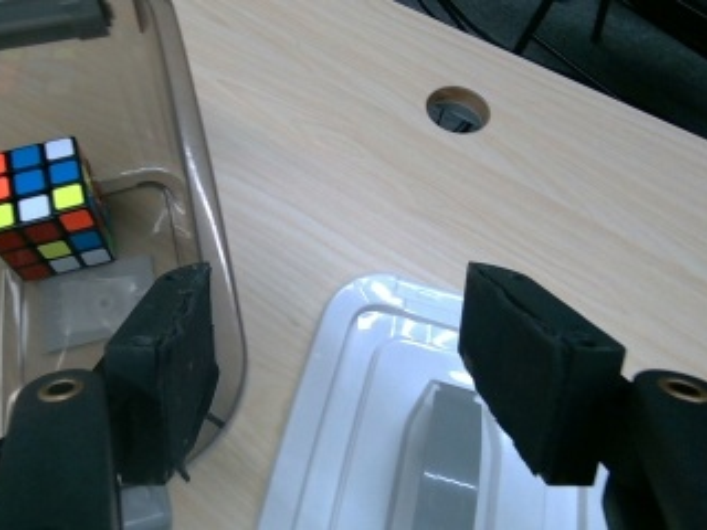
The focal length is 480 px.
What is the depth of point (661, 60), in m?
1.286
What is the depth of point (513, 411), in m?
0.080
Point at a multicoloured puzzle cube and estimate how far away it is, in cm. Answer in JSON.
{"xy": [43, 215], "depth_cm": 25.2}
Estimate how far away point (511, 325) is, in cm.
8.0
